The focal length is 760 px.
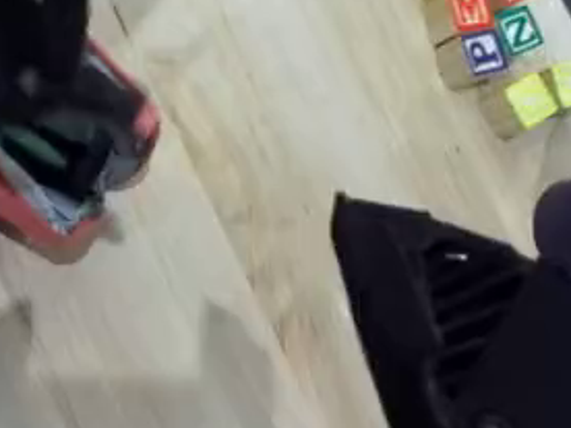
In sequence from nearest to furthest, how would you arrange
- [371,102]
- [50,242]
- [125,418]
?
[50,242], [125,418], [371,102]

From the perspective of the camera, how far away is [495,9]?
53.3cm

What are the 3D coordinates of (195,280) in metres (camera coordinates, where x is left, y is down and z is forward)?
(0.056, 0.041, 0.465)

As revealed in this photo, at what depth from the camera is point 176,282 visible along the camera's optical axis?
0.461 m

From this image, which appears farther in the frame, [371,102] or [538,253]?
[538,253]

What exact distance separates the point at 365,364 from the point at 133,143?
0.690ft

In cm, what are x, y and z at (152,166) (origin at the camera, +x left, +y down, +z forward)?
(8.3, -2.9, 46.3)

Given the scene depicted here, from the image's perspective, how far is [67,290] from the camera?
1.429ft

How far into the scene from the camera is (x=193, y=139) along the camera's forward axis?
1.557 ft

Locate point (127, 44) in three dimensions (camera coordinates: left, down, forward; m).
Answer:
(0.099, -0.107, 0.465)

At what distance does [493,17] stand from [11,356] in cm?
38.0

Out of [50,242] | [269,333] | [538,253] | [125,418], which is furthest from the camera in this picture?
[538,253]

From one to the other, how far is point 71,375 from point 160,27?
222 mm

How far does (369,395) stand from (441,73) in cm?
22.4

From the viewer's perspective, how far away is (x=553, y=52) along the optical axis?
56.6 cm

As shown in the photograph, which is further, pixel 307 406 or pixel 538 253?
pixel 538 253

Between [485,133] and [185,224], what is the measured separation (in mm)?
226

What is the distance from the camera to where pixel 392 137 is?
0.527 m

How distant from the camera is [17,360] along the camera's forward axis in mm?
421

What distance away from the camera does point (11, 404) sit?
1.370 ft

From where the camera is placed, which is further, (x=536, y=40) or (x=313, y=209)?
(x=536, y=40)

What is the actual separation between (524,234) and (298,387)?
0.195 meters

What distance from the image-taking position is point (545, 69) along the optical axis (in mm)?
544
